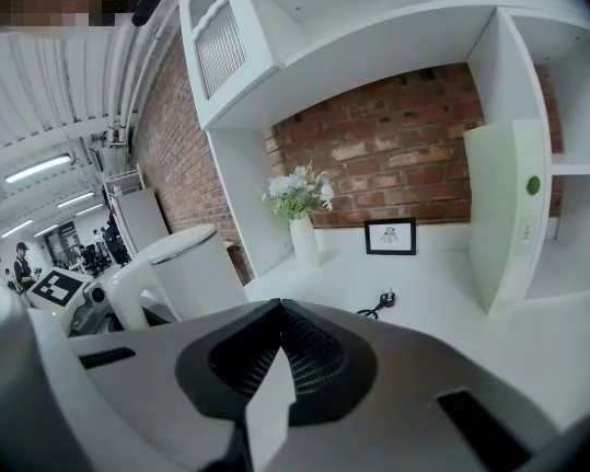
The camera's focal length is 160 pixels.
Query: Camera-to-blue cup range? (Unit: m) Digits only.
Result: not found
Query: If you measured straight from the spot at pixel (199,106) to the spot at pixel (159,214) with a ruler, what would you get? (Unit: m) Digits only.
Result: 2.072
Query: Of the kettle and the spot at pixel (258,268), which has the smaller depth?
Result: kettle
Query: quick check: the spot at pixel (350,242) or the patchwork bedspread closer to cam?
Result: patchwork bedspread not visible
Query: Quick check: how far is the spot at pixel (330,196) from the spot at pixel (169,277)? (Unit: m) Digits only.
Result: 0.384
